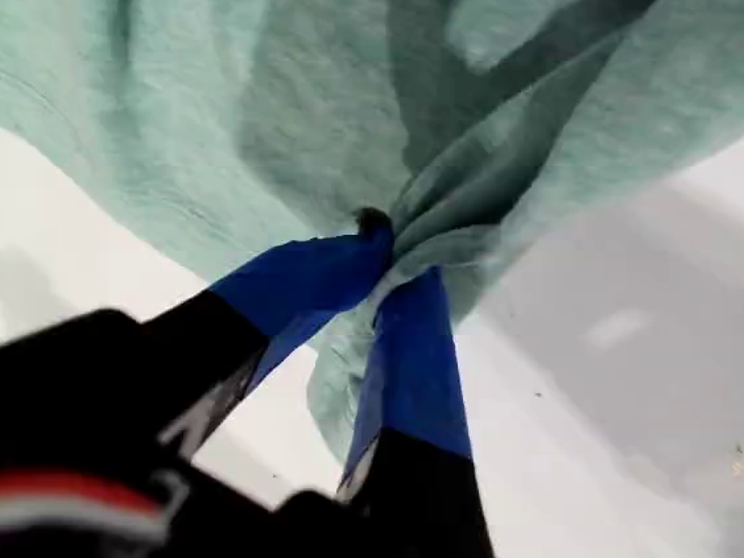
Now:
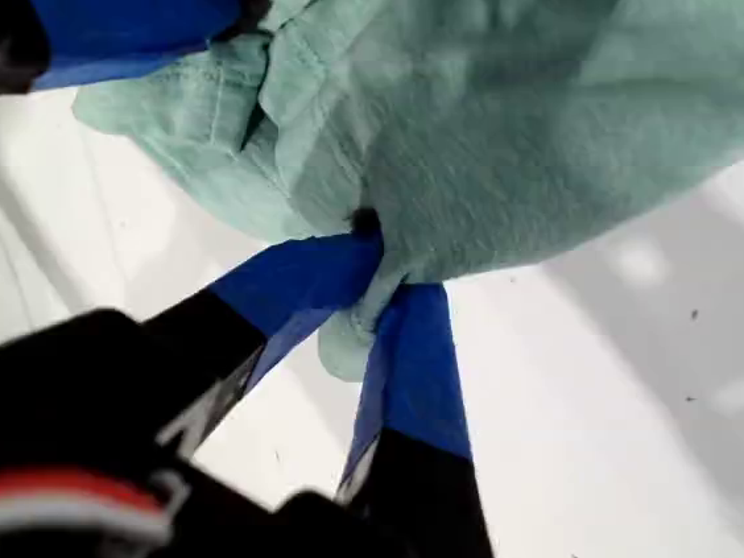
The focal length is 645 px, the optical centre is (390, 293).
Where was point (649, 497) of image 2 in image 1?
[527, 469]
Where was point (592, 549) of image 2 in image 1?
[499, 528]
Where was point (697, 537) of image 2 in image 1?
[584, 497]
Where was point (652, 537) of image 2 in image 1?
[545, 506]
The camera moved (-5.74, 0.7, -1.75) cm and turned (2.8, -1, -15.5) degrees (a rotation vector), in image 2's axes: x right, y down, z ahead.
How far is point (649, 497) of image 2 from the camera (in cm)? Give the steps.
Match in image 1: (527, 469)
Lens distortion: small
Corrected for the turn = (527, 469) rotated by (-2.8, 1, 15.5) degrees = (484, 536)
Disparity in x = 484 - 649 = -165 px
Pixels from centre = 484 - 390 = 94 px
Depth = (focal length * move right - pixels from centre * move ahead) / disparity = (645 * (-5.74) - 94 * (-1.75)) / (-165) = (-3702.3 - (-164.5)) / (-165) = -3537.8 / (-165) = 21.4 cm
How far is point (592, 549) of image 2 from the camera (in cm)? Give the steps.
Match in image 1: (499, 528)
Lens distortion: small
Corrected for the turn = (499, 528) rotated by (-2.8, 1, 15.5) degrees = (440, 587)
Disparity in x = 440 - 592 = -152 px
Pixels from centre = 440 - 390 = 50 px
Depth = (focal length * move right - pixels from centre * move ahead) / disparity = (645 * (-5.74) - 50 * (-1.75)) / (-152) = (-3702.3 - (-87.5)) / (-152) = -3614.8 / (-152) = 23.8 cm
